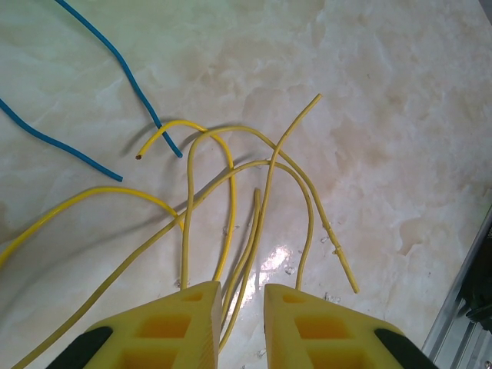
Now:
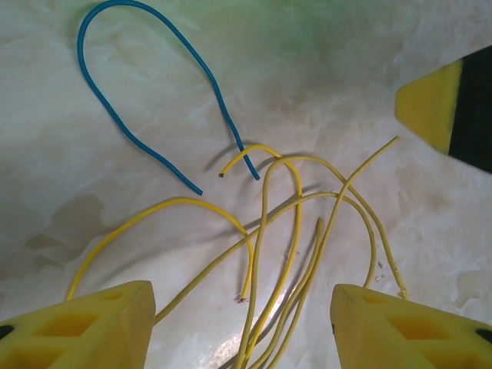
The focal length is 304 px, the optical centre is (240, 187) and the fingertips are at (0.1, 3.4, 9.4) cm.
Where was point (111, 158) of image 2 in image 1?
[8, 155]
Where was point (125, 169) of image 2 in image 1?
[27, 164]
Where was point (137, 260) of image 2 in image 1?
[57, 262]
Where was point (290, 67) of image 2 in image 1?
[207, 33]
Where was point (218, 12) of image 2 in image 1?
out of view
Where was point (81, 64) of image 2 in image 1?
out of view
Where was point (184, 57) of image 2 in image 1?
[81, 33]
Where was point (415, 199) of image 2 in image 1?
[353, 157]
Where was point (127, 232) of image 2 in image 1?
[40, 232]
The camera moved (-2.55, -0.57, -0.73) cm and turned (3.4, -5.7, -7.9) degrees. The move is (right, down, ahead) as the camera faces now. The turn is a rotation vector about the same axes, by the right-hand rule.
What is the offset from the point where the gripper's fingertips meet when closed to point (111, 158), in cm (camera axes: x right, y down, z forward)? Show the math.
In image 1: (8, 155)
Lens distortion: small
Without the rotation = (8, 155) rotated by (-3.4, 5.7, 7.9) degrees = (59, 147)
Shift in x = 59 − 111 = -52 px
Pixels from centre = 59 − 240 = -181 px
Depth = (focal length × move right − pixels from centre × move ahead) ÷ shift = (304 × (-2.55) − (-181) × (-0.73)) ÷ (-52) = (-775.2 − 132.13) ÷ (-52) = -907.33 ÷ (-52) = 17.4 cm
Right of the camera = (x − centre x) × depth ÷ focal length = (111 − 240) × 17.4 ÷ 304 = -7.4 cm
Down from the camera = (y − centre y) × depth ÷ focal length = (158 − 187) × 17.4 ÷ 304 = -1.7 cm
Offset = (right, down, depth) − fingertips = (-7.4, -1.7, 17.4) − (0.1, 3.4, 9.4) = (-7.5, -5.1, 8.0) cm
Between the fingers? no
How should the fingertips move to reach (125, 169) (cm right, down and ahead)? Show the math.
In image 1: (27, 164)
Lens distortion: small
Without the rotation = (27, 164) rotated by (-3.4, 5.7, 7.9) degrees = (74, 158)
Shift in x = 74 − 125 = -51 px
Pixels from centre = 74 − 240 = -166 px
Depth = (focal length × move right − pixels from centre × move ahead) ÷ shift = (304 × (-2.55) − (-166) × (-0.73)) ÷ (-51) = (-775.2 − 121.18) ÷ (-51) = -896.38 ÷ (-51) = 17.6 cm
Right of the camera = (x − centre x) × depth ÷ focal length = (125 − 240) × 17.6 ÷ 304 = -6.7 cm
Down from the camera = (y − centre y) × depth ÷ focal length = (169 − 187) × 17.6 ÷ 304 = -1.0 cm
Offset = (right, down, depth) − fingertips = (-6.7, -1.0, 17.6) − (0.1, 3.4, 9.4) = (-6.8, -4.4, 8.2) cm
Between the fingers? no
